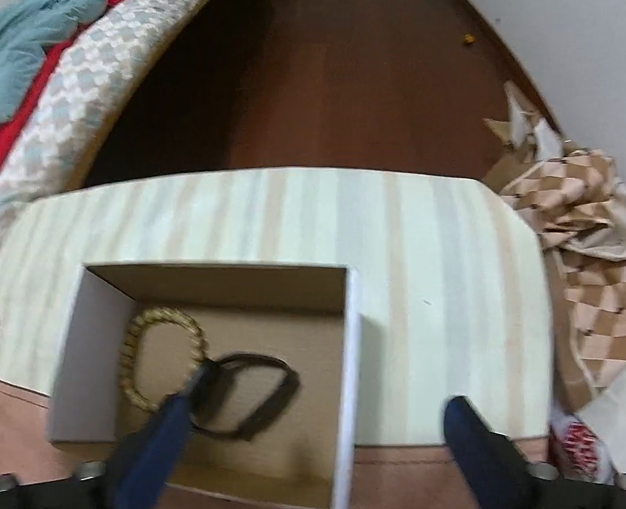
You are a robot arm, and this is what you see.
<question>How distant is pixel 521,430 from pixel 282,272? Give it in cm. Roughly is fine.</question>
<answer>19 centimeters</answer>
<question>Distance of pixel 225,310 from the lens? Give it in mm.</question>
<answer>240 millimeters</answer>
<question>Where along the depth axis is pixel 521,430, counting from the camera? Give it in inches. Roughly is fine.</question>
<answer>7 inches</answer>
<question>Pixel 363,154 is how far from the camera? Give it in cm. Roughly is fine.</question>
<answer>90 centimeters</answer>
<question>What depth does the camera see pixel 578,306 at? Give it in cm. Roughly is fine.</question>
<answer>46 centimeters</answer>
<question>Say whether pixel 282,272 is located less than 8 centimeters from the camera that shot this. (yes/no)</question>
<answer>no</answer>
